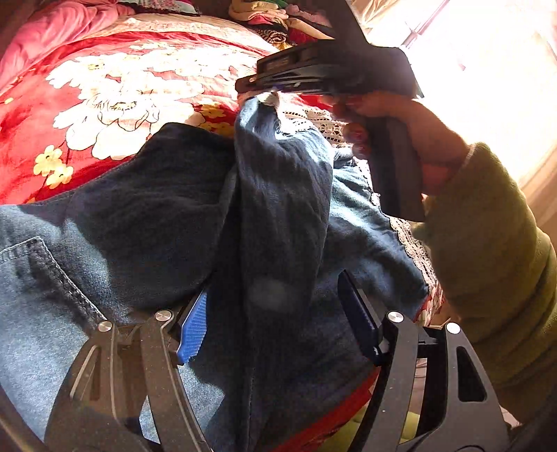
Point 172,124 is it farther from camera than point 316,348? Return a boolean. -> true
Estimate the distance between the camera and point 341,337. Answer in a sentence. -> The photo places point 341,337 at a depth of 12.5 cm.
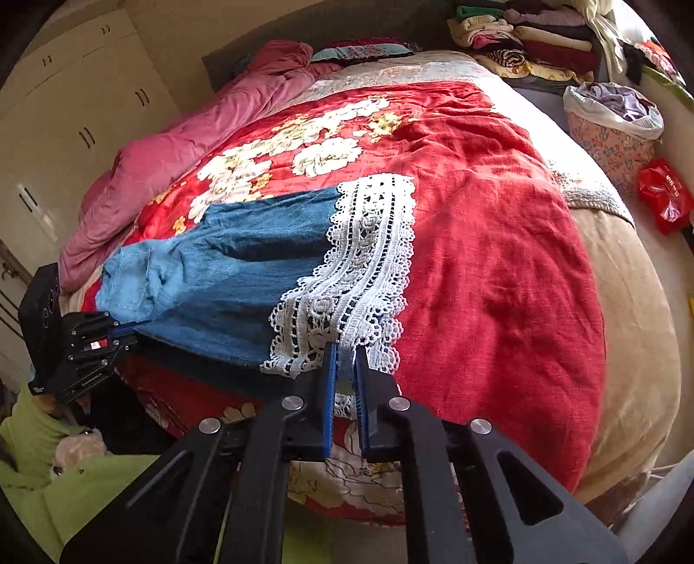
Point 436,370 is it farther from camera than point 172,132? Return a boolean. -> false
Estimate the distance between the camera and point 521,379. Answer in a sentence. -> The photo places point 521,379 at a depth of 12.8 cm.
